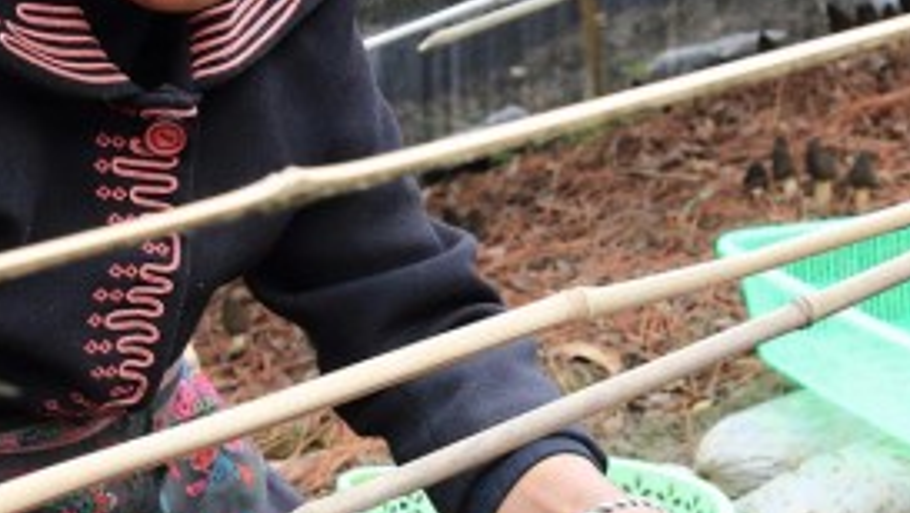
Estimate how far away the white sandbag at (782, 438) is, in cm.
298.4
